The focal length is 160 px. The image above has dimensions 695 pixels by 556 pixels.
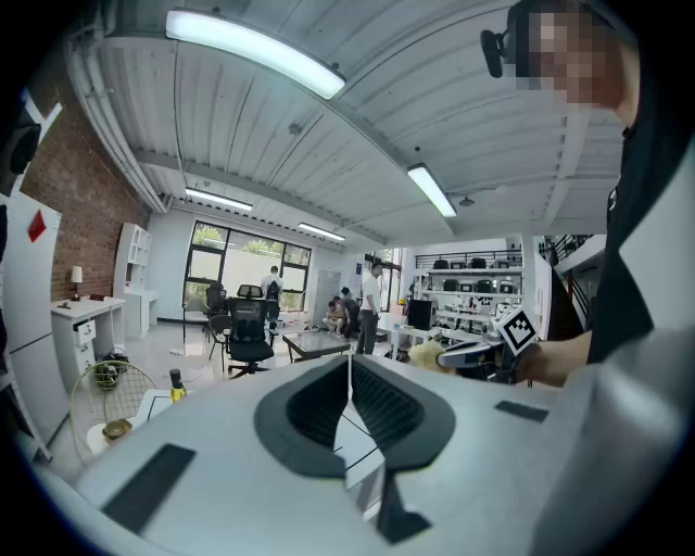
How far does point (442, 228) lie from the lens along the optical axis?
351.6cm

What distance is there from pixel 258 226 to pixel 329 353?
3.935 metres

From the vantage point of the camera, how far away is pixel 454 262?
9.853 ft

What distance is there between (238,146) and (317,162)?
1070 millimetres

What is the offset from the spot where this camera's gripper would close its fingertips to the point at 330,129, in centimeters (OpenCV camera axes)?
(-18.5, -159.6, 126.3)

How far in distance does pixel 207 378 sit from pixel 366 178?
3413 millimetres

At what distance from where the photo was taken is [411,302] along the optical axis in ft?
8.778

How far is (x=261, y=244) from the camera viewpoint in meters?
4.463

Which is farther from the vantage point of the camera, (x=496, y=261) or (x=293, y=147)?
(x=496, y=261)

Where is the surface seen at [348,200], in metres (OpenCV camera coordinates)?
(0.008, -1.407, 2.854)

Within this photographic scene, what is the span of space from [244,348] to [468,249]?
7625mm

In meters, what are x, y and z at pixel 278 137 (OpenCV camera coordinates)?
(-0.793, -1.605, 1.464)

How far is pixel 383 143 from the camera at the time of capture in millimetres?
1394

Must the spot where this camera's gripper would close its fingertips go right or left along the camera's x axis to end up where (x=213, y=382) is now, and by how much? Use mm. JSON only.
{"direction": "left", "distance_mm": 1596}

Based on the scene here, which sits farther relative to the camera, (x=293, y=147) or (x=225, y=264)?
(x=225, y=264)

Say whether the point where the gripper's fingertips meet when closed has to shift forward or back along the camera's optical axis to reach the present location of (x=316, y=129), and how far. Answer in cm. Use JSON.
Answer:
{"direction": "forward", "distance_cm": 126.3}

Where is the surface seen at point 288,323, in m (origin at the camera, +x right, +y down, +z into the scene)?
(-1.700, 1.336, 4.459)

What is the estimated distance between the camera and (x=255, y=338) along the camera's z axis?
2.002 m

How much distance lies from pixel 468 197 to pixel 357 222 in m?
2.280

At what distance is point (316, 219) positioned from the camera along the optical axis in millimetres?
3885

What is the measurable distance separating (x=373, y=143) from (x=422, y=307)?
7.825 ft

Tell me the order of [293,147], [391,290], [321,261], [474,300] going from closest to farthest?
[293,147] → [474,300] → [321,261] → [391,290]

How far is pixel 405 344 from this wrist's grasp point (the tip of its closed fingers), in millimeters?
3939

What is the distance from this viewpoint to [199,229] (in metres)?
3.254

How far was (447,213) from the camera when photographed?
2.092m

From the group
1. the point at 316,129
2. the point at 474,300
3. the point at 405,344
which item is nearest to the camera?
the point at 316,129

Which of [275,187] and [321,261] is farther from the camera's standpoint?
[321,261]
